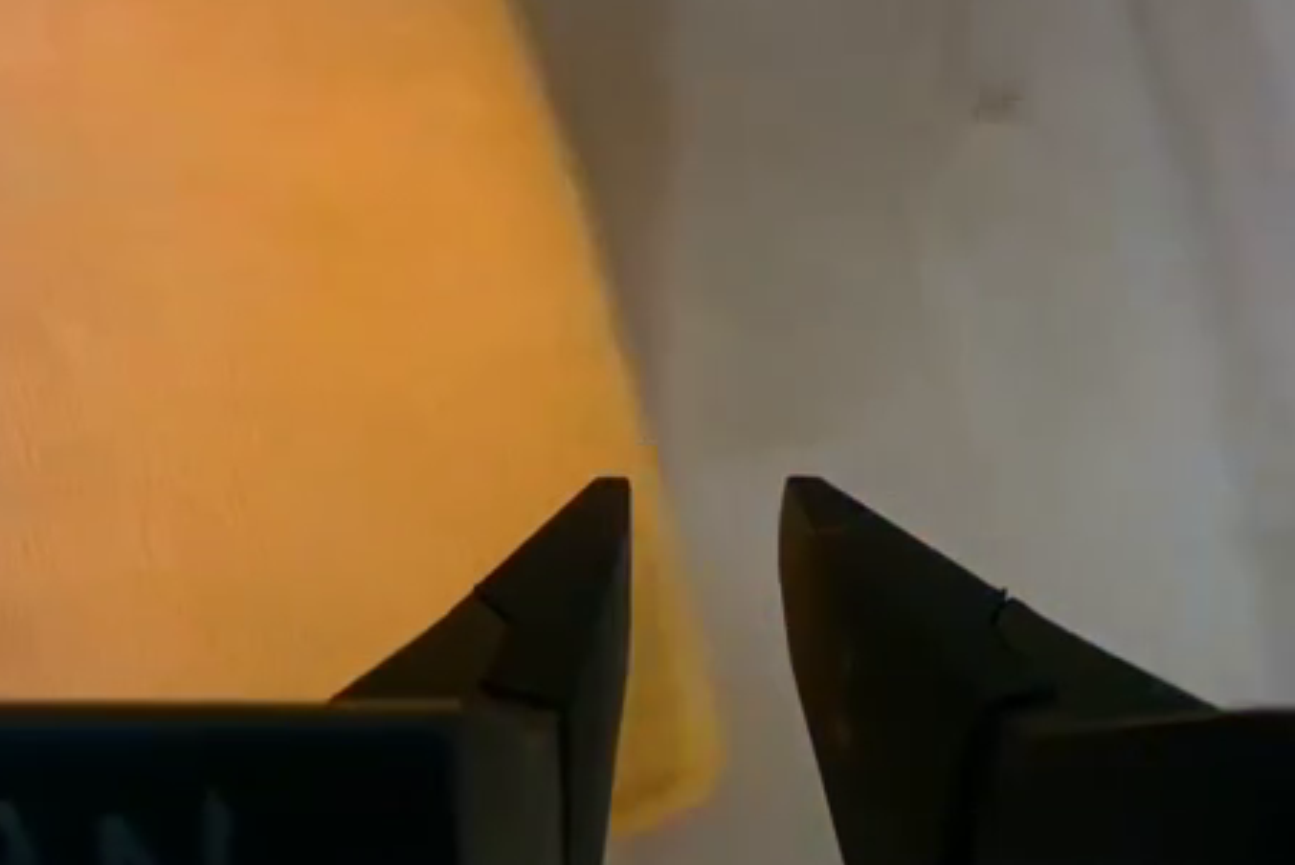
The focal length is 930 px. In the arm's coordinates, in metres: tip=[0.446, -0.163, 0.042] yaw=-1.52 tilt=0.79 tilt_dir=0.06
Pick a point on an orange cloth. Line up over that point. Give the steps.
Orange cloth: pixel (162, 383)
Where the gripper would land: (687, 611)
Gap right in the image ≈ -0.093 m
Gap up in the image ≈ 0.041 m
Image right, in the arm's axes = (cos(yaw), sin(yaw)) = (cos(-1.52), sin(-1.52)) = (0.051, -0.999)
Image up, in the arm's axes = (-sin(yaw), cos(yaw)) = (0.999, 0.051)
Move = gap right · image right + gap up · image up = -0.093 · (0.051, -0.999) + 0.041 · (0.999, 0.051) = (0.036, 0.095) m
New position = tip + move = (0.446, -0.163) + (0.036, 0.095) = (0.482, -0.068) m
Length of the move = √(0.036² + 0.095²) = 0.102 m
Lined up to begin with (within 0.02 m)? 0.102 ≥ 0.02, so no
